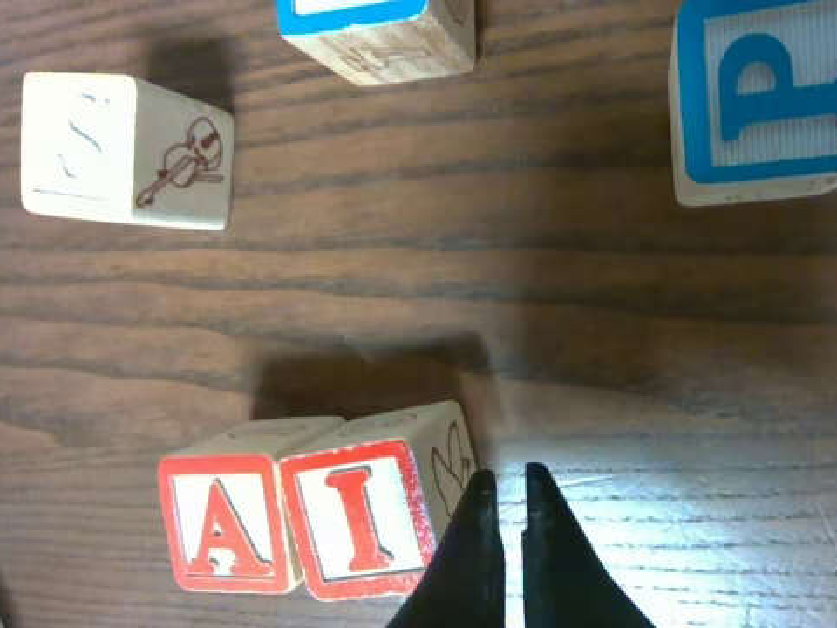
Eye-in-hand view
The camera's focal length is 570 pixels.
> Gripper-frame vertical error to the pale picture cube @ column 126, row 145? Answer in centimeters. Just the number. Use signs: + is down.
-5
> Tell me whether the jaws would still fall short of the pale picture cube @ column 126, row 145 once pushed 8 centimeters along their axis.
No
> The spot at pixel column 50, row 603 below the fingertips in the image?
Yes
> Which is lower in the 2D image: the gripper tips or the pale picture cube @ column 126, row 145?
The gripper tips
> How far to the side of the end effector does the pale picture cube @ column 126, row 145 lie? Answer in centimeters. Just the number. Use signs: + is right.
-8
